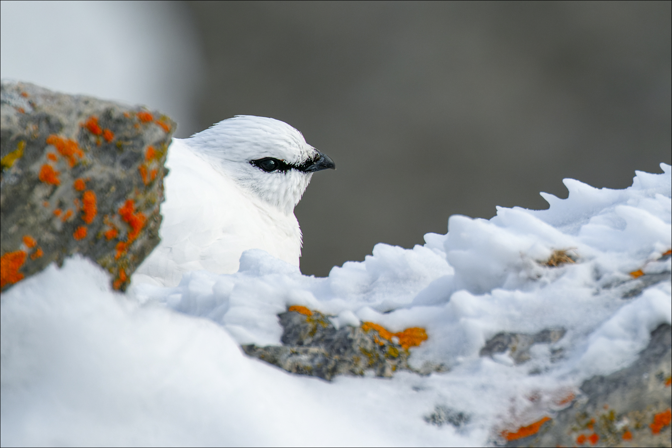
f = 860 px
Q: What's the range from the camera to the white ptarmigan?
A: The white ptarmigan sits about 364 mm away.
